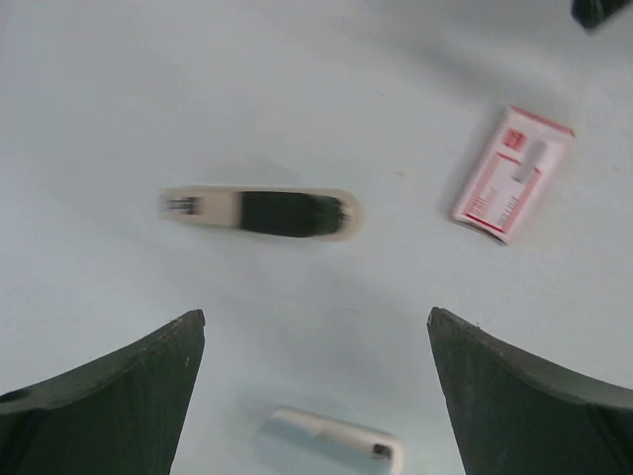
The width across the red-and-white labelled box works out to 3.9 cm.
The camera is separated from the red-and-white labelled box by 22.0 cm.
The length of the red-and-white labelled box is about 7.0 cm.
